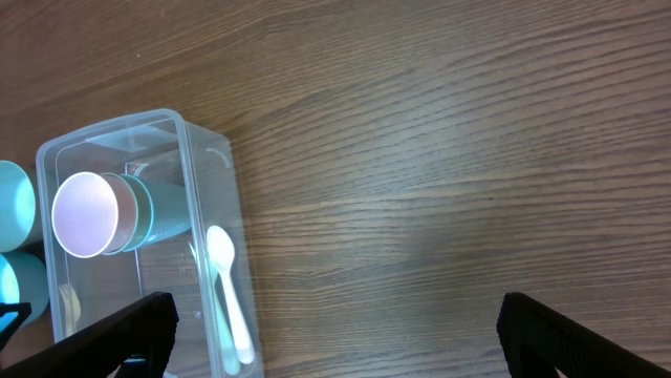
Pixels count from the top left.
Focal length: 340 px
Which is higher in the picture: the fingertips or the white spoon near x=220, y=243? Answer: The white spoon near x=220, y=243
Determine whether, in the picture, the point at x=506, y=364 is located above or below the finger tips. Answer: Below
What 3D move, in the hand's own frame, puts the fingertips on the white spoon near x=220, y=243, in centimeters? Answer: 13.4 cm left; 15.6 cm down; 26.7 cm forward
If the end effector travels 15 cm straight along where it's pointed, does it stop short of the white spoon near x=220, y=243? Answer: Yes
